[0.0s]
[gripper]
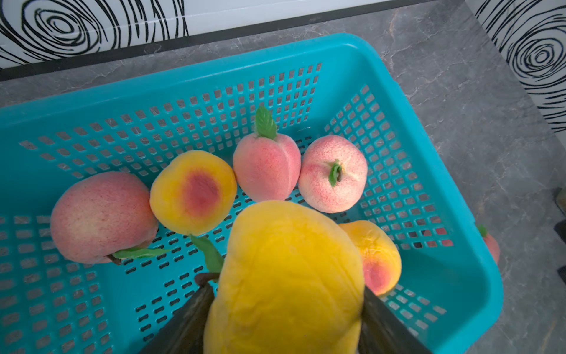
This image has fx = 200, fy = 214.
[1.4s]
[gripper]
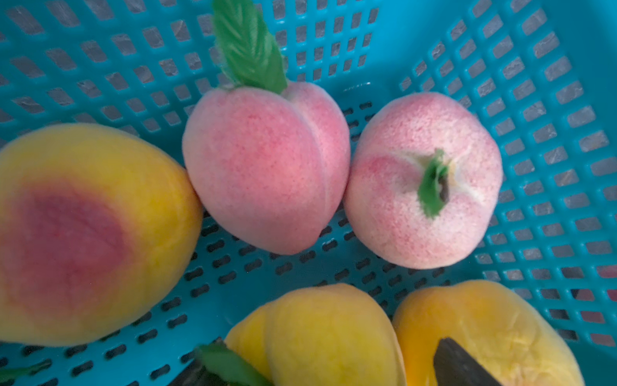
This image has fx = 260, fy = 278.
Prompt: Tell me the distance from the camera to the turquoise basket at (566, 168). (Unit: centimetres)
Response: Close to 10.6 centimetres.

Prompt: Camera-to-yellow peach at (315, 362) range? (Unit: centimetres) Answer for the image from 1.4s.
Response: Its depth is about 8.3 centimetres.

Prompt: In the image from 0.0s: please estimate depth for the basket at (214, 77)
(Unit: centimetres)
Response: About 16.2 centimetres from the camera.

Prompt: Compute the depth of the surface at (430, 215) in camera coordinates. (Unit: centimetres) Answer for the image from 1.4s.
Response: About 9.0 centimetres.

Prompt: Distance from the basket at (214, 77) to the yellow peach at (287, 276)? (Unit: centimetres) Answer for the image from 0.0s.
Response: Close to 15.4 centimetres.

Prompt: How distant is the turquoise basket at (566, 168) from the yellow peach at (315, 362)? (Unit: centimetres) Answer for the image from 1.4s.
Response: Somewhere around 12.9 centimetres.

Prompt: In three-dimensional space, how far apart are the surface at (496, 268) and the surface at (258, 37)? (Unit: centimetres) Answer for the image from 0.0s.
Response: About 38.0 centimetres, straight-line.

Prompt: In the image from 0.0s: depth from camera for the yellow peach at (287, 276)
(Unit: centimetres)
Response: The yellow peach at (287, 276) sits about 7.1 centimetres away.

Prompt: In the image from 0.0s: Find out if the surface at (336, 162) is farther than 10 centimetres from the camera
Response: yep

